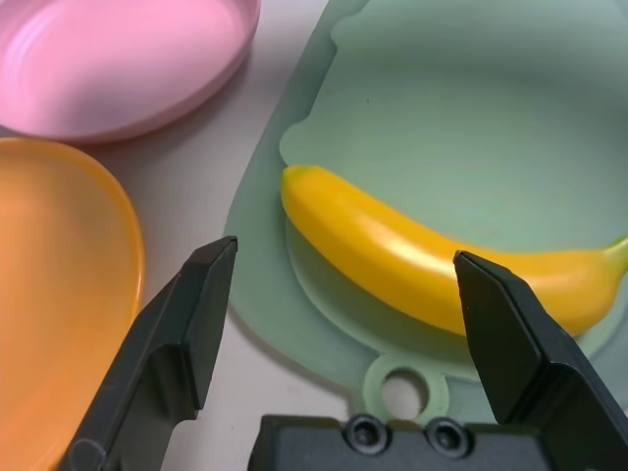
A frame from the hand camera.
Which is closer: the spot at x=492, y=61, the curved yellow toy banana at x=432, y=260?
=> the curved yellow toy banana at x=432, y=260
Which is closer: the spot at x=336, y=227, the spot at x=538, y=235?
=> the spot at x=336, y=227
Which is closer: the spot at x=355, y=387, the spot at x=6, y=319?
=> the spot at x=355, y=387
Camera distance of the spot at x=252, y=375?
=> about 16.7 centimeters
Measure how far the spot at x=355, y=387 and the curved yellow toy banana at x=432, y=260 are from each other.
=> about 6.1 centimeters
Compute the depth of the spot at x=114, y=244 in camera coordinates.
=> about 18.8 centimeters
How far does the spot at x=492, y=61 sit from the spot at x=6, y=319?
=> about 30.7 centimeters
